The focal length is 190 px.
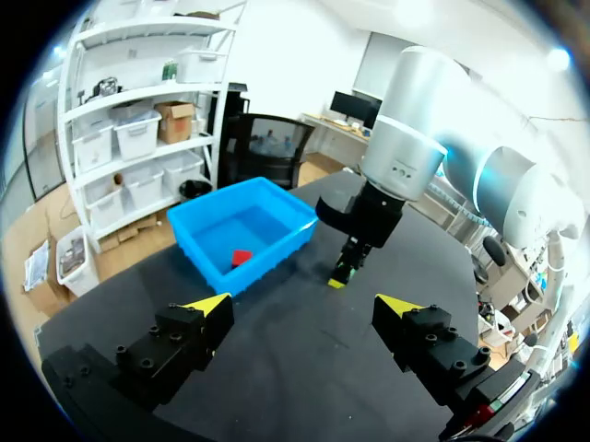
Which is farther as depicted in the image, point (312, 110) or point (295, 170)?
point (312, 110)

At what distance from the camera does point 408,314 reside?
0.072 m

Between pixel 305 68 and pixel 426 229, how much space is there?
8.527ft

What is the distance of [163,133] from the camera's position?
3.098 ft

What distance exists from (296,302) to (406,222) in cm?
51.3

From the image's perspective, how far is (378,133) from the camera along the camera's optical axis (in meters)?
0.191

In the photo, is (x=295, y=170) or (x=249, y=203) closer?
(x=249, y=203)

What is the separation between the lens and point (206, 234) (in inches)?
13.24

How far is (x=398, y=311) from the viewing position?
81 millimetres

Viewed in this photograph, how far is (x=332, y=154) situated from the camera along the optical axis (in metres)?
3.222

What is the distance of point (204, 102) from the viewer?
1290 mm

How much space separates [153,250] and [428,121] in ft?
4.770

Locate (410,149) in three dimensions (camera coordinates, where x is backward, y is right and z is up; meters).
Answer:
(-0.171, 0.113, 0.079)

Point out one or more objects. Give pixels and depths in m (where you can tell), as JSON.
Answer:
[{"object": "blue box", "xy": [268, 257], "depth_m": 0.281}, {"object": "red cube", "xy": [241, 259]}]

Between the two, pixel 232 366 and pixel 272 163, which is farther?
pixel 272 163

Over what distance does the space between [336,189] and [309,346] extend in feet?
1.703

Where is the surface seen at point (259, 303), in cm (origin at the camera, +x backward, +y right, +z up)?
(-27.0, -6.6, -11.7)

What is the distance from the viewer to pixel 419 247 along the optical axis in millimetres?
523
